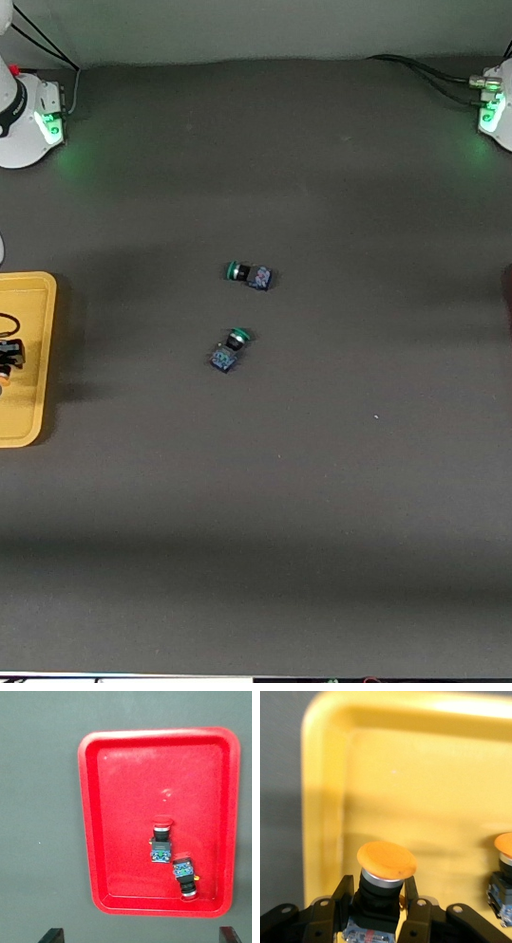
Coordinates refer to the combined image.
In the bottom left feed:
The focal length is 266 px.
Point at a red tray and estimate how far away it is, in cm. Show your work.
Location: (116, 814)
Edge pixels: (159, 729), (159, 915)
Size in the image = 915 - 729 = 186 px
Actual size ≈ 33.4 cm
Distance from the camera = focal length × actual size / size in the image = 266 × 33.4 / 186 = 47.8 cm
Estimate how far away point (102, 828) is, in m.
0.50
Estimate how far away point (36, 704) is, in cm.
45.6
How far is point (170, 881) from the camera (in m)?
0.52
